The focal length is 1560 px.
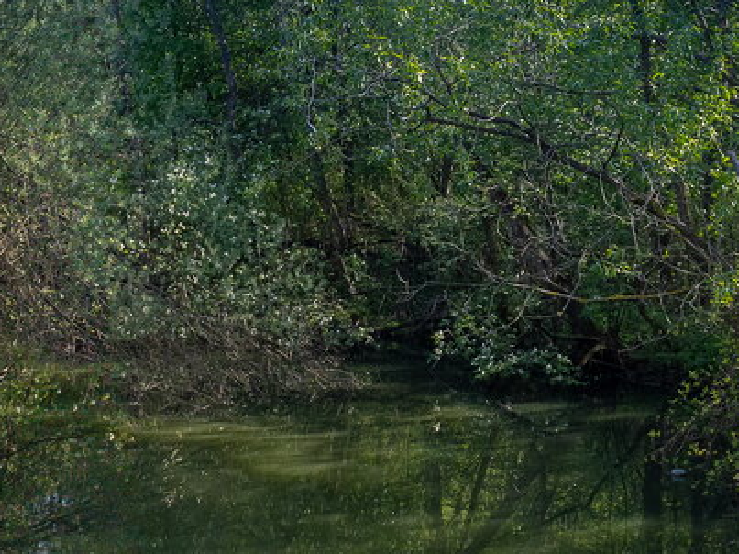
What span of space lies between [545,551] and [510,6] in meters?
4.53

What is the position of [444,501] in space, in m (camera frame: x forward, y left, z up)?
(14.63, -0.70, -2.10)

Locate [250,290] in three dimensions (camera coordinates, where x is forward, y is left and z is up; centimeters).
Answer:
(1788, 137, -16)

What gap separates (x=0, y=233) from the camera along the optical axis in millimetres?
16567

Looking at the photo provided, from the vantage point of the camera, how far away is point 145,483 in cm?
1496

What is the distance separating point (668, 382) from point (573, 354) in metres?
1.22

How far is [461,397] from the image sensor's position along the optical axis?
2008 centimetres

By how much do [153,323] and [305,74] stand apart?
5.28 metres

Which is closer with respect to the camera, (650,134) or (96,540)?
(650,134)

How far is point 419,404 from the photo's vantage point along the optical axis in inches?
768

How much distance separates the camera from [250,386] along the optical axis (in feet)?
61.3

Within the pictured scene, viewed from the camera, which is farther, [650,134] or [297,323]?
[297,323]

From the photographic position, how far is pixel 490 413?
18.9 metres

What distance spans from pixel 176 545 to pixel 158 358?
5358 mm

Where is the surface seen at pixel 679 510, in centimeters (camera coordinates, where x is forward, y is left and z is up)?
(1415, -276, -210)

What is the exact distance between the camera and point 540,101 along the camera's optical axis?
402 inches

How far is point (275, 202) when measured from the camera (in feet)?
81.8

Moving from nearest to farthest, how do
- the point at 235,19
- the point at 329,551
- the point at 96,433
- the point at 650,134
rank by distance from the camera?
the point at 650,134 < the point at 329,551 < the point at 96,433 < the point at 235,19

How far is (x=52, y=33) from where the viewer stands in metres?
19.0

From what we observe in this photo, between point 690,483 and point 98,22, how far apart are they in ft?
38.3

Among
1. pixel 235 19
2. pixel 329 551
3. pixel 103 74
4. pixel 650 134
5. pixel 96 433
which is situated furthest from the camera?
pixel 235 19

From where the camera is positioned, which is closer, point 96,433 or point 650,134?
point 650,134

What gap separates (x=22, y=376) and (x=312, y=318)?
350cm
